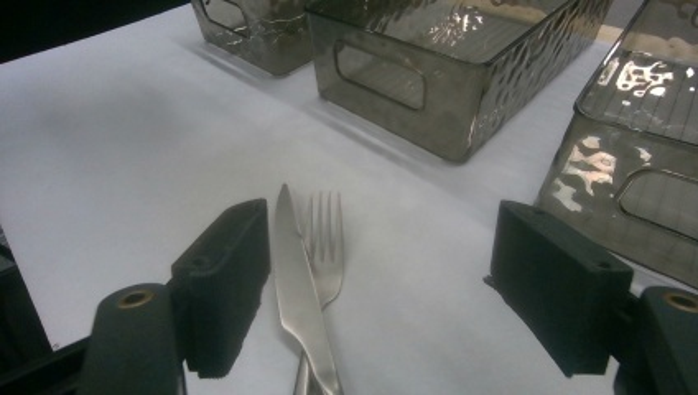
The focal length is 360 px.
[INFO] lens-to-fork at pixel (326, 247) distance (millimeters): 214
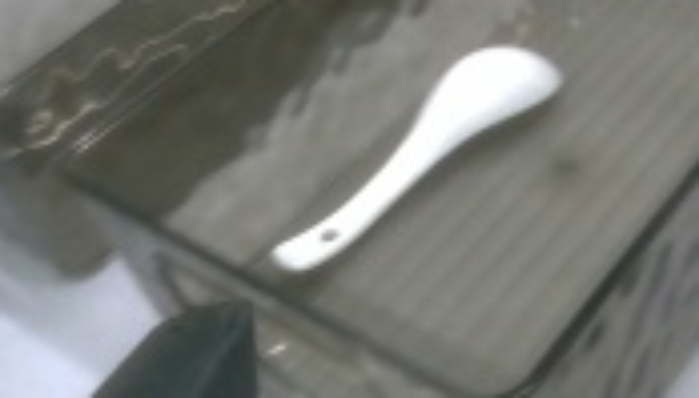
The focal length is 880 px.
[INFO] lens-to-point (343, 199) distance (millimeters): 322
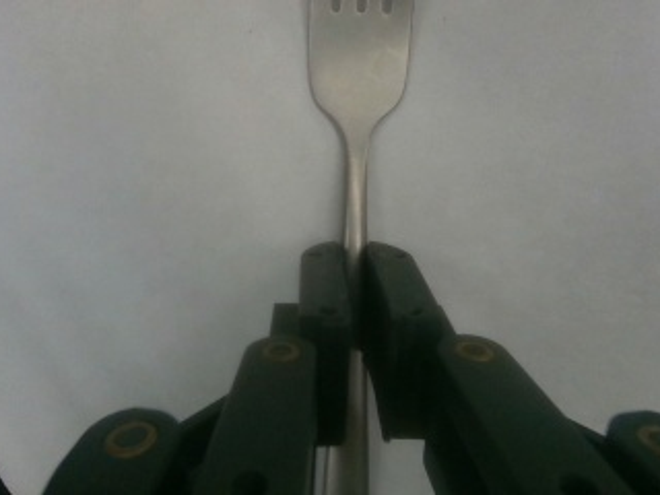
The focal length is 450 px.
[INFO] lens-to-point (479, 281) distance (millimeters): 111
